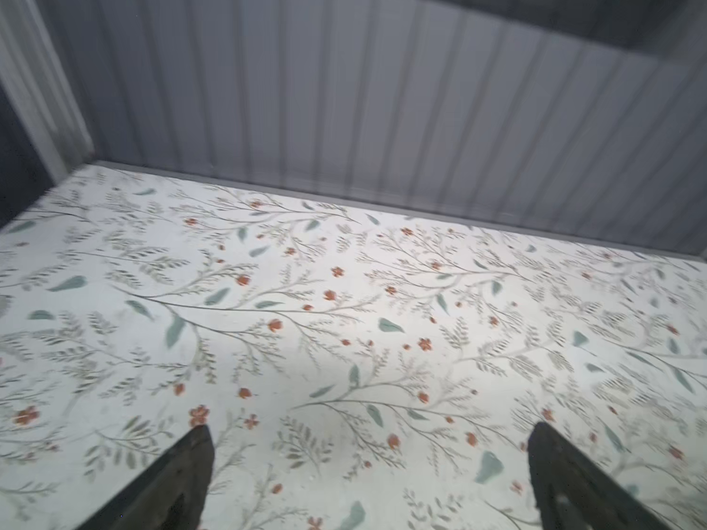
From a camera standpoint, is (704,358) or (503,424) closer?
(503,424)

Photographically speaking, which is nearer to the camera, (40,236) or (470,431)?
(470,431)

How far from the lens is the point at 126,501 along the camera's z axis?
69 mm

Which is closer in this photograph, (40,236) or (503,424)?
(503,424)

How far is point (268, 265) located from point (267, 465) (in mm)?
219

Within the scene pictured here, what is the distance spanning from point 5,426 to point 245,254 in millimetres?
245

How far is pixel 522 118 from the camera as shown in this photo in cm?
47.1

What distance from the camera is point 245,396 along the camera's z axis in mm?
305

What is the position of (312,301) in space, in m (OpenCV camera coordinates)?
(-0.048, 0.042, 0.389)

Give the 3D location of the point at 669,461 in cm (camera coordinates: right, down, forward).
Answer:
(32.8, 19.0, 31.4)

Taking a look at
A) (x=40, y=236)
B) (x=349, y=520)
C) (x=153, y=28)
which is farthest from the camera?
(x=153, y=28)

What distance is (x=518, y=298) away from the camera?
445mm

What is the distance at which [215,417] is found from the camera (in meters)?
0.290

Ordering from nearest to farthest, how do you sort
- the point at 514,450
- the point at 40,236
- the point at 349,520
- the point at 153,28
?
the point at 349,520
the point at 514,450
the point at 40,236
the point at 153,28

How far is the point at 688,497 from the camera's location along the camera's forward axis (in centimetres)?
29.3

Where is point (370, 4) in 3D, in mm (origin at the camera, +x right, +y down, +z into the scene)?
(22, -305, 394)

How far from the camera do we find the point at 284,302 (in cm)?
38.3

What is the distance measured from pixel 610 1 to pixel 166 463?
584 millimetres

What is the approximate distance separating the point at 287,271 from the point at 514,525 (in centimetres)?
33.2

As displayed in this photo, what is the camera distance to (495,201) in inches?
22.43

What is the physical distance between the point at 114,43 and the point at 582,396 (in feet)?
2.363

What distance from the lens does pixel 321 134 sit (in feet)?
1.662

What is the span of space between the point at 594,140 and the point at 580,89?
90 millimetres
